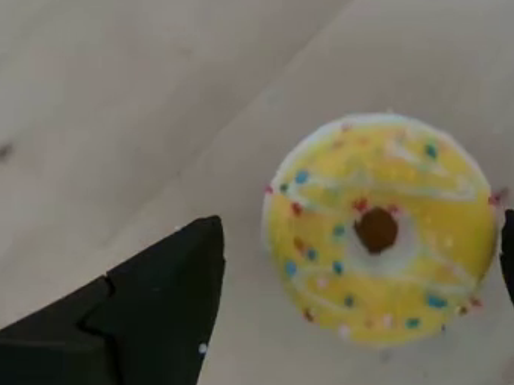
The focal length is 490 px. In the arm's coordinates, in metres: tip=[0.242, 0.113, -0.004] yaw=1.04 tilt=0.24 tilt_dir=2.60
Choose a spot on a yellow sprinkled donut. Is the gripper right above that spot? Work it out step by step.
Yellow sprinkled donut: at (379, 231)
Going straight down, the gripper lands at: (357, 225)
Offset right in the picture ~ 0.004 m
Offset up in the picture ~ 0.000 m
Picture right, in the arm's axes = (cos(yaw), sin(yaw)) = (cos(1.04), sin(1.04)) = (0.506, 0.862)
Picture up, in the arm's axes = (-sin(yaw), cos(yaw)) = (-0.862, 0.506)
Move = offset right * picture right + offset up * picture up = 0.004 * (0.506, 0.862) + 0.000 * (-0.862, 0.506) = (0.002, 0.003) m
Goal = tip + move = (0.242, 0.113) + (0.002, 0.003) = (0.244, 0.116) m
Distance to move = sqrt(0.002**2 + 0.003**2) = 0.004 m
Lined up (within 0.02 m)? 0.004 < 0.02, so yes
